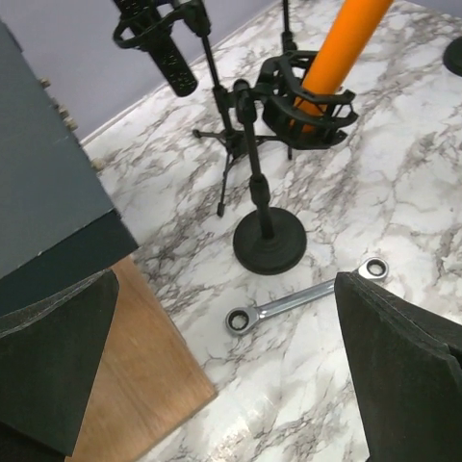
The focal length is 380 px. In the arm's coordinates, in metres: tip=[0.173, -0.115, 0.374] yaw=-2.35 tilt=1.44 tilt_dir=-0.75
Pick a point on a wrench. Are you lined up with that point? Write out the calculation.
Wrench: at (240, 320)
Spot straight below the gripper: (289, 409)
Gap right in the image ≈ -0.060 m
Gap up in the image ≈ 0.114 m
Image right, in the arm's axes = (cos(yaw), sin(yaw)) = (cos(-2.35), sin(-2.35)) = (-0.703, -0.711)
Image up, in the arm's axes = (-sin(yaw), cos(yaw)) = (0.711, -0.703)
Move = gap right × image right + gap up × image up = -0.060 × (-0.703, -0.711) + 0.114 × (0.711, -0.703) = (0.123, -0.037) m
New position = tip + move = (0.173, -0.115) + (0.123, -0.037) = (0.296, -0.152) m
Length of the move = √(0.123² + (-0.037)²) = 0.128 m
Lined up (within 0.02 m)? 0.128 ≥ 0.02, so no
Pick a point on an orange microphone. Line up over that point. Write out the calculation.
Orange microphone: at (358, 19)
Spot straight below the gripper: (289, 409)
Gap right in the image ≈ 0.091 m
Gap up in the image ≈ 0.239 m
Image right, in the arm's axes = (cos(yaw), sin(yaw)) = (cos(-2.35), sin(-2.35)) = (-0.703, -0.711)
Image up, in the arm's axes = (-sin(yaw), cos(yaw)) = (0.711, -0.703)
Move = gap right × image right + gap up × image up = 0.091 × (-0.703, -0.711) + 0.239 × (0.711, -0.703) = (0.106, -0.233) m
New position = tip + move = (0.173, -0.115) + (0.106, -0.233) = (0.279, -0.348) m
Length of the move = √(0.106² + (-0.233)²) = 0.256 m
Already lined up (within 0.02 m)? 0.256 ≥ 0.02, so no
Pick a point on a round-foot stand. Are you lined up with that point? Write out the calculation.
Round-foot stand: at (268, 257)
Spot straight below the gripper: (289, 409)
Gap right in the image ≈ -0.017 m
Gap up in the image ≈ 0.198 m
Image right, in the arm's axes = (cos(yaw), sin(yaw)) = (cos(-2.35), sin(-2.35)) = (-0.703, -0.711)
Image up, in the arm's axes = (-sin(yaw), cos(yaw)) = (0.711, -0.703)
Move = gap right × image right + gap up × image up = -0.017 × (-0.703, -0.711) + 0.198 × (0.711, -0.703) = (0.153, -0.127) m
New position = tip + move = (0.173, -0.115) + (0.153, -0.127) = (0.326, -0.242) m
Length of the move = √(0.153² + (-0.127)²) = 0.199 m
Lined up (within 0.02 m)? 0.199 ≥ 0.02, so no
